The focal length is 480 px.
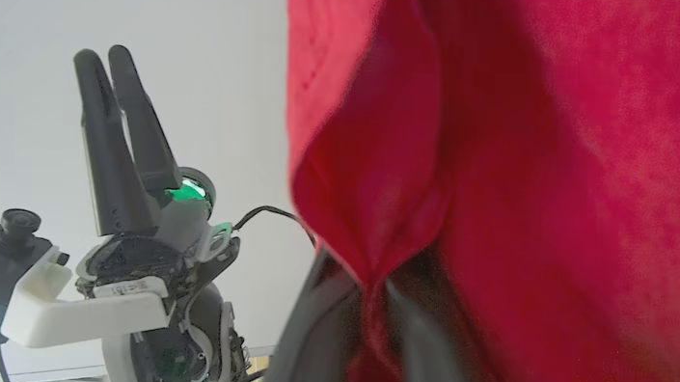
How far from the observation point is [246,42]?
26.23 inches

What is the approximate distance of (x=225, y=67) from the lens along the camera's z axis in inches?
26.71

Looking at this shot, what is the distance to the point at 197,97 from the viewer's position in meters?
0.697

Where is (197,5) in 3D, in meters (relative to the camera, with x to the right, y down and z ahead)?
(-0.196, -0.256, 0.657)

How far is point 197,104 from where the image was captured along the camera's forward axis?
69.9 centimetres

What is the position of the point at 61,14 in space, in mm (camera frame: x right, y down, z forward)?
(-389, -246, 671)

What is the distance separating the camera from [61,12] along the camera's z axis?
66.9 centimetres

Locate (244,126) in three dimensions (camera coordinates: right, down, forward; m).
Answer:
(-0.139, -0.095, 0.701)

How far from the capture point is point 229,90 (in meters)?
0.689

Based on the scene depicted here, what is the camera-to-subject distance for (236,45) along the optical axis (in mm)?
670

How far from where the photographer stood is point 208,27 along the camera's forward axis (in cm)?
66.5

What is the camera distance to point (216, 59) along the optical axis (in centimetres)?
67.7
